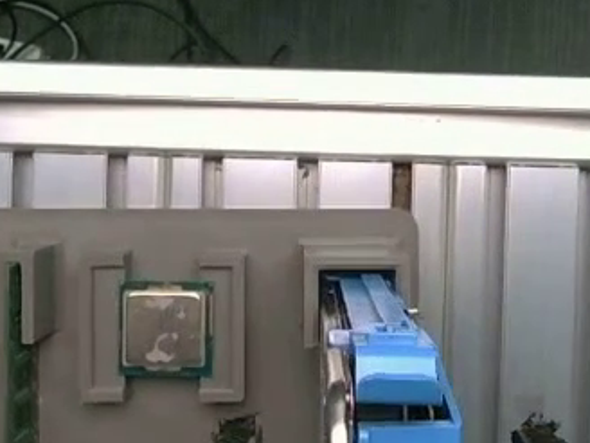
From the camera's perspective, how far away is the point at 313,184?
0.984 ft

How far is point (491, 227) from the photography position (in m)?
0.299

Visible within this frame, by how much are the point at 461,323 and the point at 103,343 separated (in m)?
0.146

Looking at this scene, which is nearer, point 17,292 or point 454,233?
point 17,292

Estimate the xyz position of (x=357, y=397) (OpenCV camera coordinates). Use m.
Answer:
(0.012, 0.034, 0.141)

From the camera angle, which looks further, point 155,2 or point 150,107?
point 155,2

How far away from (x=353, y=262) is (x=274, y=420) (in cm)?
8.3

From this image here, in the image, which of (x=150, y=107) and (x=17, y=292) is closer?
(x=17, y=292)

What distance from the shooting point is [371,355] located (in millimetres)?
146

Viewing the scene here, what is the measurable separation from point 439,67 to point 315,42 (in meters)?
0.200

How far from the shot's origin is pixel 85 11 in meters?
1.115

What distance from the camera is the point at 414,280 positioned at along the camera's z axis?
0.966 feet

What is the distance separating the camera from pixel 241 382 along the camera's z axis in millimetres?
288

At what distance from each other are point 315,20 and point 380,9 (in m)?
0.104

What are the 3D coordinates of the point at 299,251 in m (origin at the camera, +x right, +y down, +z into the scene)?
(0.002, 0.012, 0.293)

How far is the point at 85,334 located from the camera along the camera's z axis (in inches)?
11.32

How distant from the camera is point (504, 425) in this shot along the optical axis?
304mm

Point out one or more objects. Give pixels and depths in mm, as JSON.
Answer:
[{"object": "processor chip", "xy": [166, 330], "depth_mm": 284}, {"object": "grey fixture", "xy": [267, 348], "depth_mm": 295}, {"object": "disk", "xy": [394, 436], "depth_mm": 143}, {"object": "memory stick", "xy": [15, 393], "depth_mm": 278}]
